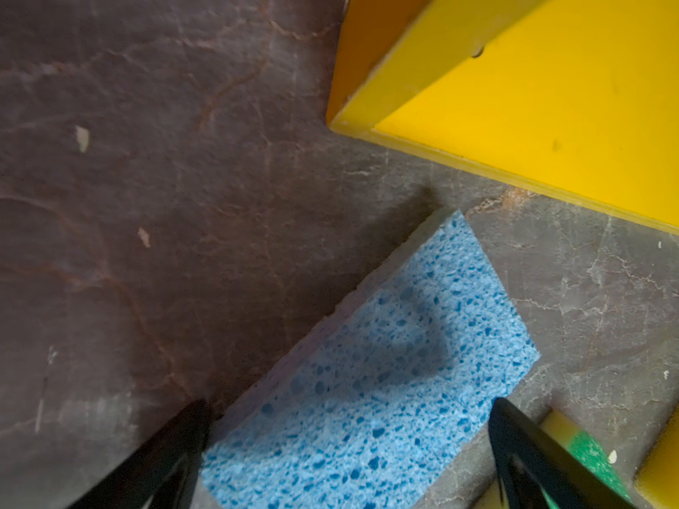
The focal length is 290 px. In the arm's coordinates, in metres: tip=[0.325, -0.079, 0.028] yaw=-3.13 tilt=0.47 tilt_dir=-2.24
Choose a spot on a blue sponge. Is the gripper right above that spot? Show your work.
Blue sponge: at (349, 428)
Where the gripper would land: (344, 407)
Gap right in the picture ~ 0.002 m
Gap up in the picture ~ -0.008 m
Picture right, in the arm's axes = (cos(yaw), sin(yaw)) = (cos(-3.13), sin(-3.13)) = (-1.000, -0.012)
Picture up, in the arm's axes = (-sin(yaw), cos(yaw)) = (0.012, -1.000)
Move = gap right * picture right + gap up * picture up = 0.002 * (-1.000, -0.012) + (-0.008) * (0.012, -1.000) = (-0.002, 0.008) m
New position = tip + move = (0.325, -0.079) + (-0.002, 0.008) = (0.323, -0.071) m
Length of the move = sqrt((-0.002)**2 + 0.008**2) = 0.008 m
Lined up (within 0.02 m)? 0.008 < 0.02, so yes
